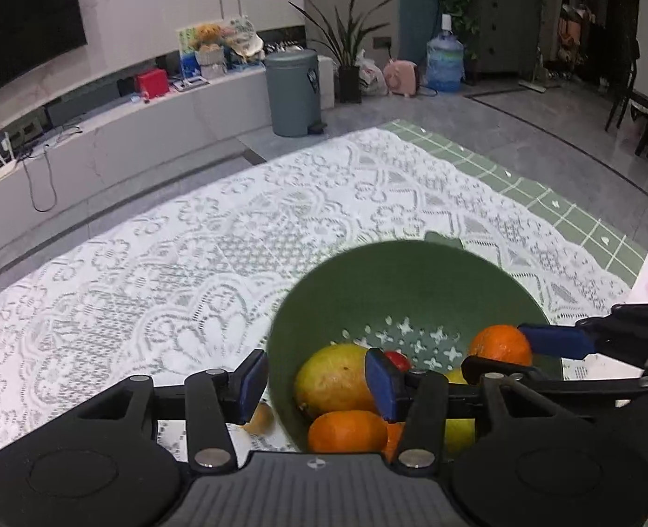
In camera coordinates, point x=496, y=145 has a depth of 1.53 m.
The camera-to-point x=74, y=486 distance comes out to 0.04 m.
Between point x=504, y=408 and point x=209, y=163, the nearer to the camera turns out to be point x=504, y=408.
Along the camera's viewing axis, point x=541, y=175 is 1.33 m out.
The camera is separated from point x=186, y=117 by 1.42 m.
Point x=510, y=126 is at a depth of 1.73 m.
